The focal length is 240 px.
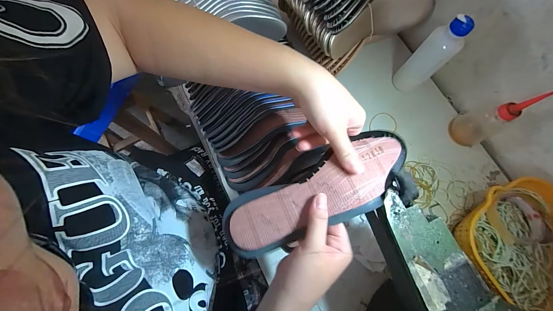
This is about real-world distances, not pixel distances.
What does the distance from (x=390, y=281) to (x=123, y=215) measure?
16.85 inches

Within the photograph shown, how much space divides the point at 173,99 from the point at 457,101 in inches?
51.37

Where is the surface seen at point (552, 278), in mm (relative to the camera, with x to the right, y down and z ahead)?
(467, 208, 404)

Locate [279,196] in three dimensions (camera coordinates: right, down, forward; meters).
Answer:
(0.003, 0.050, 0.297)

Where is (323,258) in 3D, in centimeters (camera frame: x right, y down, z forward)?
(4.8, 10.6, 24.5)

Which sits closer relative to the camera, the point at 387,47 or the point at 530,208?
the point at 530,208

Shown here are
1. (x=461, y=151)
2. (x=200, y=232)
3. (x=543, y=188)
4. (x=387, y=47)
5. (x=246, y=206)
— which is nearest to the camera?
(x=246, y=206)

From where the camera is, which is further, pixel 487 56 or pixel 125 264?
pixel 487 56

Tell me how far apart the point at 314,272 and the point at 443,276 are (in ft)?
0.488

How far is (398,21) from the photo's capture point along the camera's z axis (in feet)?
1.558

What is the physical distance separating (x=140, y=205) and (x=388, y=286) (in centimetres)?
41.1

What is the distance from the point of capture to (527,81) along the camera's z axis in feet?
1.295

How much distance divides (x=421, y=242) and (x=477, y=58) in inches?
15.14

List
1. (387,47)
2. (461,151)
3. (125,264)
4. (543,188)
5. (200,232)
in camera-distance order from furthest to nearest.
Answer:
1. (387,47)
2. (461,151)
3. (543,188)
4. (200,232)
5. (125,264)

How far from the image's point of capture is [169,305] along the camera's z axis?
8.79 inches

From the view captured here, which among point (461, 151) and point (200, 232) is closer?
point (200, 232)

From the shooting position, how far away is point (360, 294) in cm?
42.5

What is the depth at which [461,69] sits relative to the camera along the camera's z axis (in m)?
0.485

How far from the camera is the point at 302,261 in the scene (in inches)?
9.75

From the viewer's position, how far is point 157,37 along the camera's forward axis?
0.261 metres

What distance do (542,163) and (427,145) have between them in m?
0.180

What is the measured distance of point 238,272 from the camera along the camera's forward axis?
0.457 metres

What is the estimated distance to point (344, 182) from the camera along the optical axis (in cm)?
28.2
